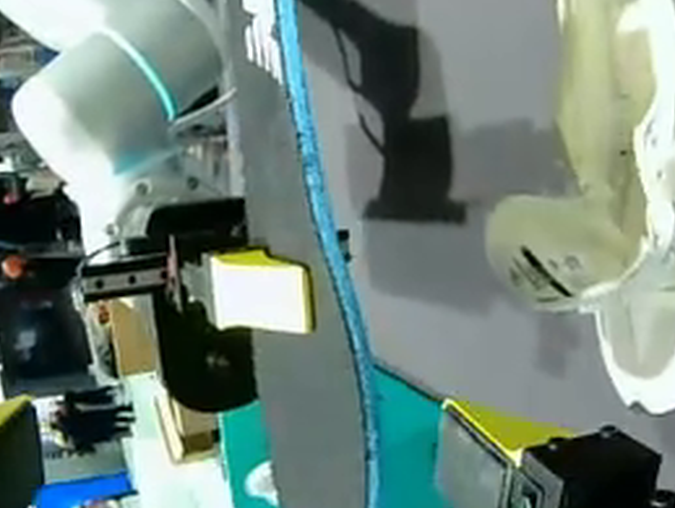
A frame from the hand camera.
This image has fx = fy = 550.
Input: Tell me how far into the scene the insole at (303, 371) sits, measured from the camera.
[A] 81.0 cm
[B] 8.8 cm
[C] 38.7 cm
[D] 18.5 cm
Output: [D]
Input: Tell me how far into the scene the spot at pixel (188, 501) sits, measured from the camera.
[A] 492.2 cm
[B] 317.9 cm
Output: [A]
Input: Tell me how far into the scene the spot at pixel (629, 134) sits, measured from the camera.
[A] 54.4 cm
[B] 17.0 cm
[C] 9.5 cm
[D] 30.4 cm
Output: [D]
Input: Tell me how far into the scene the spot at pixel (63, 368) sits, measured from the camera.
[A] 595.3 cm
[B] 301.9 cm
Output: [A]
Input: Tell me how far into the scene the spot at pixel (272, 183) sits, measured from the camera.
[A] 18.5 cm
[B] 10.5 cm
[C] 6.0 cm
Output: [A]
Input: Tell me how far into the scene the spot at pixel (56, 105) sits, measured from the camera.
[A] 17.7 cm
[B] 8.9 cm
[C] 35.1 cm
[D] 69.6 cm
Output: [C]
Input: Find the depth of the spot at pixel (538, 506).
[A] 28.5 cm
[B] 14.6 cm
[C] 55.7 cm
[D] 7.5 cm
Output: [D]
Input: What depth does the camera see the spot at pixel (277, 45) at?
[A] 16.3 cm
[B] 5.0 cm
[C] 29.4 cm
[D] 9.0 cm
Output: [A]
